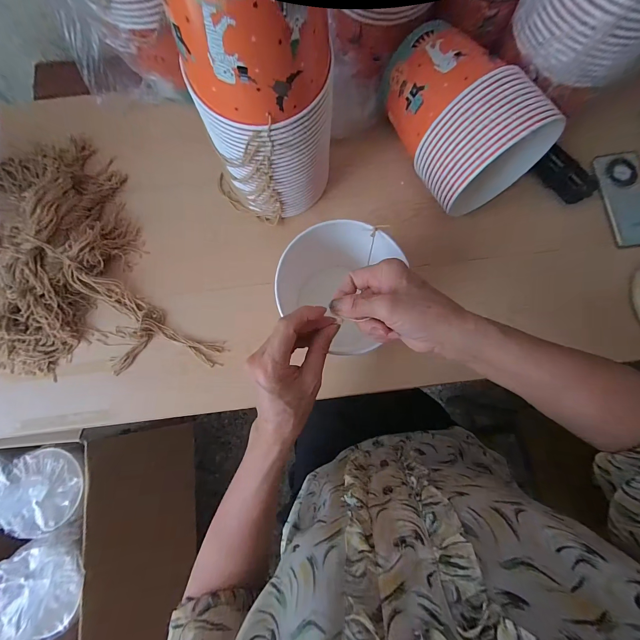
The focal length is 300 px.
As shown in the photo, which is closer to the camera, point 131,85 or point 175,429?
point 131,85

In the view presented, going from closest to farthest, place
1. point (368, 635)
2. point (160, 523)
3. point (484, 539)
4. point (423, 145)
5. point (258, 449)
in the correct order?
point (368, 635)
point (484, 539)
point (258, 449)
point (423, 145)
point (160, 523)

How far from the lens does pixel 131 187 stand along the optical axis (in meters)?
0.52

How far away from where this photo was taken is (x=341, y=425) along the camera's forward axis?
582 mm

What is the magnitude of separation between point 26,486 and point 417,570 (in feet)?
2.54

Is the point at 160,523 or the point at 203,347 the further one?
the point at 160,523

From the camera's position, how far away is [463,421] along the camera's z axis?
0.97 m

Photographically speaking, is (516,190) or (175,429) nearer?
(516,190)

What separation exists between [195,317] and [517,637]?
555 millimetres

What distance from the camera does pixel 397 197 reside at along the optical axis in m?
0.51

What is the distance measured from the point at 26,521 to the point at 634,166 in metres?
1.28

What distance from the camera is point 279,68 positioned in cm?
26.4

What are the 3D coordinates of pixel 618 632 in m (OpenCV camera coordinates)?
(0.174, 0.182, 0.174)

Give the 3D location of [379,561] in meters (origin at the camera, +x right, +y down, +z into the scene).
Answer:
(0.047, 0.192, 0.238)

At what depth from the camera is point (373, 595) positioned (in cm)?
21.7

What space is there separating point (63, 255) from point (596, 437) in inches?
27.58

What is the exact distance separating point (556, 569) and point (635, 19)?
0.52m

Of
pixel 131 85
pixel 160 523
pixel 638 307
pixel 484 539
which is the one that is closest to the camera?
pixel 484 539

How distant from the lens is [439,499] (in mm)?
269

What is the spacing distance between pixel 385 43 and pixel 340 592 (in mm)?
647

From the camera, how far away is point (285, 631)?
223 millimetres

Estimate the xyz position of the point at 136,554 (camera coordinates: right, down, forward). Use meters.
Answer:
(-0.389, 0.495, 0.632)

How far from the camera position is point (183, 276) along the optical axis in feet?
1.77
